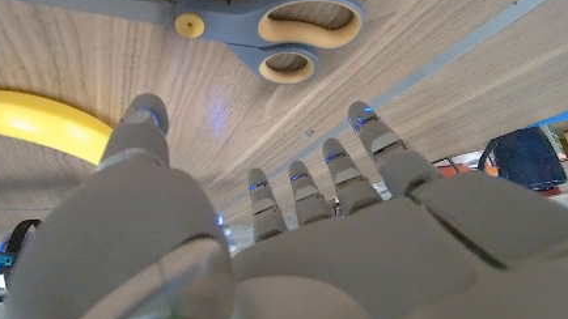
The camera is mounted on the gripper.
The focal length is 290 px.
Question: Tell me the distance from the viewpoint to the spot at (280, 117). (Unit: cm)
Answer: About 30.5 cm from the camera.

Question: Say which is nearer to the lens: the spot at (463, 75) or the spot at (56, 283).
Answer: The spot at (56, 283) is closer to the camera.

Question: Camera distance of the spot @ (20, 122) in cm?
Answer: It's 19.8 cm away.

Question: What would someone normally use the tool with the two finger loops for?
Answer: It is normally used for cutting things such as paper or fabric.

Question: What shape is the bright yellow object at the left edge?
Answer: A curved arc

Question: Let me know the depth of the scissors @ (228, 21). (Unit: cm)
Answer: Looks like 16.0 cm.

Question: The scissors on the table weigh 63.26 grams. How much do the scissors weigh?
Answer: 63.26 grams

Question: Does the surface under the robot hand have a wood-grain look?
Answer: Yes, it does

